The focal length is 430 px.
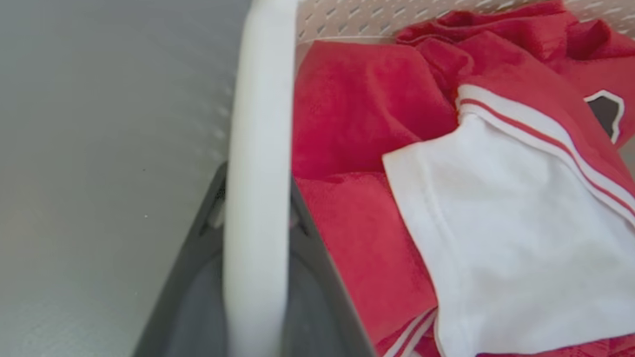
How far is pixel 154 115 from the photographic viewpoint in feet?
0.684

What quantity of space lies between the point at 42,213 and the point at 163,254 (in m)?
0.065

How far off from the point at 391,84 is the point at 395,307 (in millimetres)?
89

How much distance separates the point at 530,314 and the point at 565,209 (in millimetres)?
48

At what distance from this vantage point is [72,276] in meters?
0.202

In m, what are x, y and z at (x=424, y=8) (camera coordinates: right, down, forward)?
(0.048, -0.077, 0.197)

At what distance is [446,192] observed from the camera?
177 millimetres

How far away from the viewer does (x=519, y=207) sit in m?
0.187

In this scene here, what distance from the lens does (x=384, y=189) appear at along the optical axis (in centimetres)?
17.5

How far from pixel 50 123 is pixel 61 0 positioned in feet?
0.199

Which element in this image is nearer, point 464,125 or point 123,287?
point 464,125

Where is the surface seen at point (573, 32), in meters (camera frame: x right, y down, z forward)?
(0.118, -0.069, 0.214)

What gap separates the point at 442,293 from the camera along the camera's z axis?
7.31 inches

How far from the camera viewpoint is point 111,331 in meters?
0.214

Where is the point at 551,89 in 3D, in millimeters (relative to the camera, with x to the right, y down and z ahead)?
(97, -38, 193)

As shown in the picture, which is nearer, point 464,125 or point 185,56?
point 464,125

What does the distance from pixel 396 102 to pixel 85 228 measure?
162mm

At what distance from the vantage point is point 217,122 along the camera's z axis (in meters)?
0.222

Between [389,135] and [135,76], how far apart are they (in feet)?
0.420

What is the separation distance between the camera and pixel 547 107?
0.617 ft
